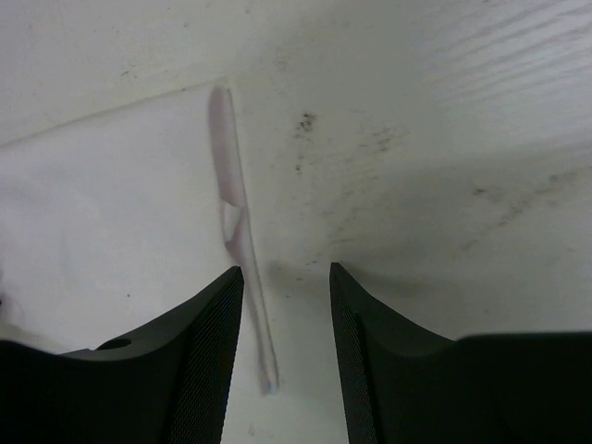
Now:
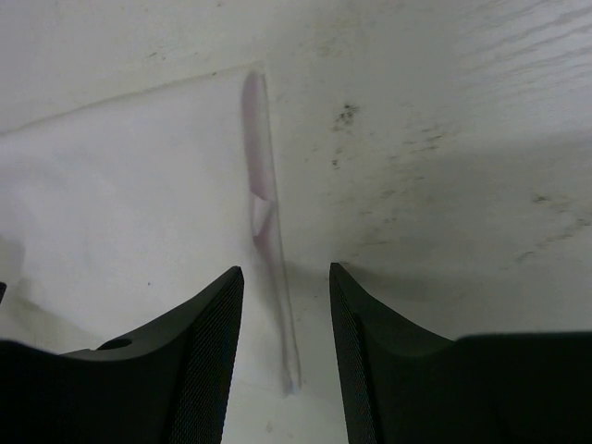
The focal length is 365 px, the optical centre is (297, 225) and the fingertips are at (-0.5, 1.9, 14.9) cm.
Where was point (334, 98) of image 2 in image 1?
[293, 108]
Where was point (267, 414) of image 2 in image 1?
[247, 416]
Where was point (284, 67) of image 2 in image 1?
[247, 81]
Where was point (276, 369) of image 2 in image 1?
[253, 369]
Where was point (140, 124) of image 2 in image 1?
[114, 140]
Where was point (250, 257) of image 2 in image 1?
[224, 261]
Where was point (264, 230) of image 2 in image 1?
[235, 235]
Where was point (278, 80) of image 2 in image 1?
[242, 93]
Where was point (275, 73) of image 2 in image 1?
[239, 87]
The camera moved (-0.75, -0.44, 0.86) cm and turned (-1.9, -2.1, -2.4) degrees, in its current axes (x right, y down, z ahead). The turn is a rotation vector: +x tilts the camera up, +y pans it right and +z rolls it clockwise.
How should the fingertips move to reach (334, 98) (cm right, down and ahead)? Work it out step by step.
Match in image 1: (293, 108)
Lens distortion: small
Without the rotation = (293, 108) rotated by (1.9, 2.1, 2.4) degrees = (312, 95)
Disparity in x = 312 - 334 = -22 px
Pixels from centre = 312 - 297 = 15 px
Depth = (focal length * move right - pixels from centre * move ahead) / disparity = (365 * (-0.75) - 15 * 0.86) / (-22) = (-273.75 - 12.9) / (-22) = -286.65 / (-22) = 13.0 cm
Right of the camera = (x - centre x) * depth / focal length = (334 - 297) * 13.0 / 365 = 1.3 cm
Down from the camera = (y - centre y) * depth / focal length = (98 - 225) * 13.0 / 365 = -4.5 cm
From the fingertips = (right, down, depth) - fingertips = (1.3, -4.5, 13.0) - (-0.5, 1.9, 14.9) = (1.8, -6.4, -1.9) cm
Between the fingers? no
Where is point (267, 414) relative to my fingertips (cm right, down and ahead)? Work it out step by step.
Match in image 1: (247, 416)
Lens distortion: small
Without the rotation = (247, 416) rotated by (1.9, 2.1, 2.4) degrees = (254, 398)
Disparity in y = 398 - 414 = -16 px
Pixels from centre = 398 - 225 = 173 px
Depth = (focal length * move down - pixels from centre * move ahead) / disparity = (365 * (-0.44) - 173 * 0.86) / (-16) = (-160.6 - 148.78) / (-16) = -309.38 / (-16) = 19.3 cm
Right of the camera: about -1.6 cm
Down from the camera: about 10.1 cm
From the fingertips = (right, down, depth) - fingertips = (-1.6, 10.1, 19.3) - (-0.5, 1.9, 14.9) = (-1.1, 8.2, 4.4) cm
Between the fingers? no
